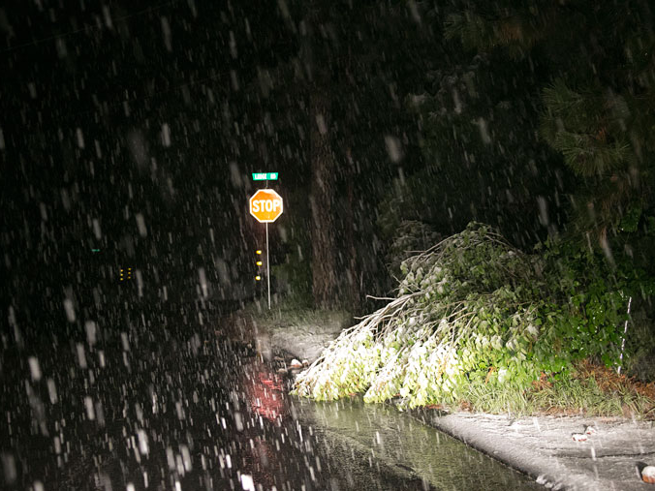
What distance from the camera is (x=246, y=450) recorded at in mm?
5675

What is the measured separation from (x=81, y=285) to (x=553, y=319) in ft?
84.3

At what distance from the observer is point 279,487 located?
473cm

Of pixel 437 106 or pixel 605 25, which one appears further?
pixel 437 106

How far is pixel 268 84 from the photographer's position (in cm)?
1619

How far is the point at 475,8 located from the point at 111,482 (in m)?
5.59

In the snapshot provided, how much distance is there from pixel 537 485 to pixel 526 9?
4.18 metres

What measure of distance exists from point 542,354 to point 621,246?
4.78 ft

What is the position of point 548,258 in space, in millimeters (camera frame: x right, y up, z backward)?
(2489, -141, -7000)

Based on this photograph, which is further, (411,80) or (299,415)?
(411,80)

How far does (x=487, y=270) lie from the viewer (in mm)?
7480

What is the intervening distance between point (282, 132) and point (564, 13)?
17691 mm

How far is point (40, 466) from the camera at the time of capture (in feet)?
17.7

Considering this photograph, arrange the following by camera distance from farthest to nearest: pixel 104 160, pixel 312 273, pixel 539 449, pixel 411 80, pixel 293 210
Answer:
pixel 104 160, pixel 293 210, pixel 312 273, pixel 411 80, pixel 539 449

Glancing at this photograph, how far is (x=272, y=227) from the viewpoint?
27402 millimetres

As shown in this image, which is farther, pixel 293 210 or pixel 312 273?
pixel 293 210

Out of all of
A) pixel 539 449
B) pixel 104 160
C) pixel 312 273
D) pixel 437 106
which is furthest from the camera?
pixel 104 160

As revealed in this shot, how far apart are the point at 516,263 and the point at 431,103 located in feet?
13.9

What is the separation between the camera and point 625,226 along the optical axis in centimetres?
604

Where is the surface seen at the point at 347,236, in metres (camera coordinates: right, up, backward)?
(0.52, 0.23, -16.24)

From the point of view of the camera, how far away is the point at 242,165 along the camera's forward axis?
34399mm

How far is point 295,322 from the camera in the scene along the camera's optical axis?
1370 centimetres

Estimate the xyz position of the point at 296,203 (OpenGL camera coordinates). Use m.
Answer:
(-1.08, 1.43, -21.37)
